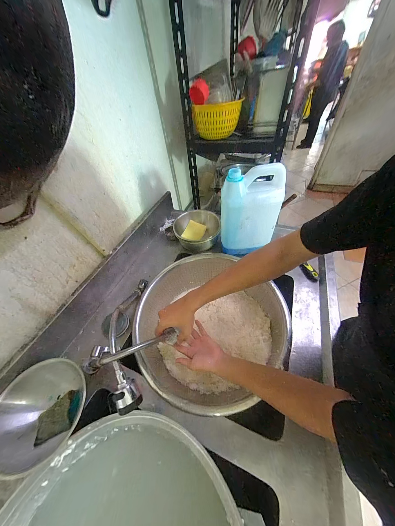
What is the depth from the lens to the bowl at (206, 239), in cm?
76.1
